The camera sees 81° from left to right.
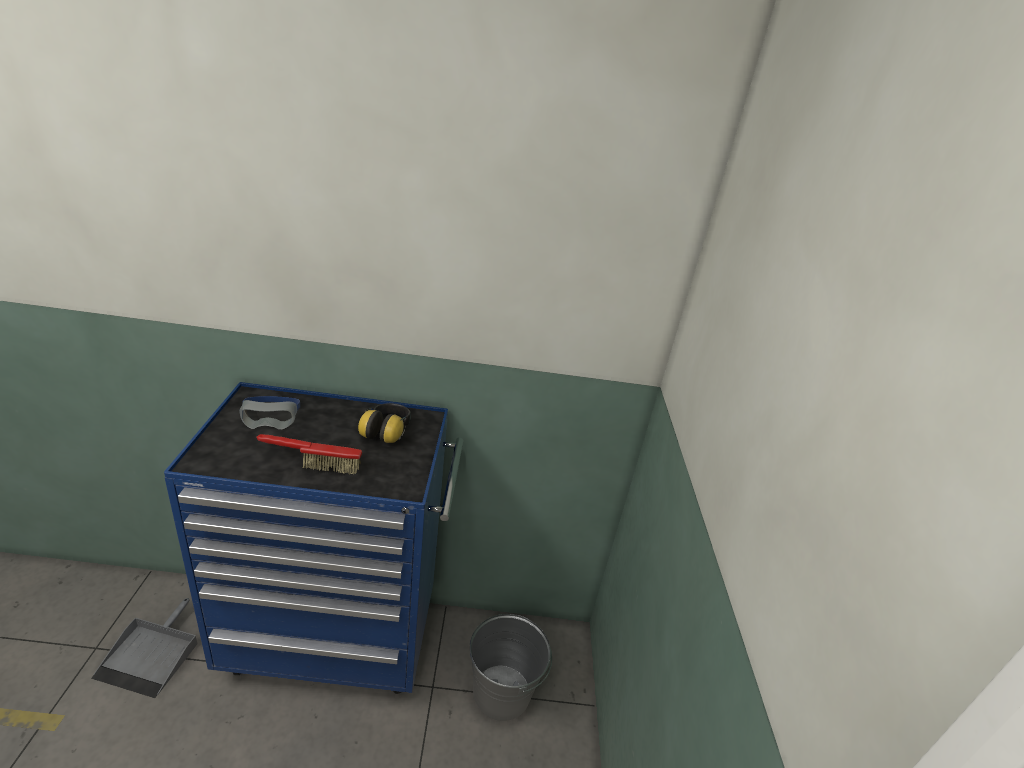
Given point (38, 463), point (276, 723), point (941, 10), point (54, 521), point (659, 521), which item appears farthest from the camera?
point (54, 521)

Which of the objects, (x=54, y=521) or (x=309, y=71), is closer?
(x=309, y=71)

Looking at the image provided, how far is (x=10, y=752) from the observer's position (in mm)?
1821

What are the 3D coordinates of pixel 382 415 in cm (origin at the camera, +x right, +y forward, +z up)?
(-41.0, 190.3, -10.0)

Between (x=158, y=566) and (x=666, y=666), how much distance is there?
2.03 metres

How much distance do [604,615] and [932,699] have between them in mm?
1667

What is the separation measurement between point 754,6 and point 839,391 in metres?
0.99

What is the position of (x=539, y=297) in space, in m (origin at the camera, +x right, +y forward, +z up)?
(0.080, 1.758, 0.253)

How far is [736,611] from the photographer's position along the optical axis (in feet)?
3.81

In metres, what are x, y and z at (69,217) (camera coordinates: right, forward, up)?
(-1.248, 1.694, 0.470)

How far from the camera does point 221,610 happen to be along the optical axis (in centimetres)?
182.7

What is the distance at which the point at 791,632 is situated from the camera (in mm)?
956

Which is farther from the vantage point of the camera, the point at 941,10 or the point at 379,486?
the point at 379,486

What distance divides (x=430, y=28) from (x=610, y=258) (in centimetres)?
72.8

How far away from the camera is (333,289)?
177.2 centimetres

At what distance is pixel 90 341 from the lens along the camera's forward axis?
74.62 inches

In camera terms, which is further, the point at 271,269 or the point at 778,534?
the point at 271,269

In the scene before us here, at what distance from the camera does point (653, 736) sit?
1529 mm

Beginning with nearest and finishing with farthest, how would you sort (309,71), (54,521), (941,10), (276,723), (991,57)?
(991,57) → (941,10) → (309,71) → (276,723) → (54,521)

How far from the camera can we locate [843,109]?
1.00m

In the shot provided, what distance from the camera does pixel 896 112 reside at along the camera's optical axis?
85.9 cm

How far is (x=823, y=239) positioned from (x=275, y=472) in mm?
1398

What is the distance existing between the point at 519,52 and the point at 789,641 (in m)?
1.36
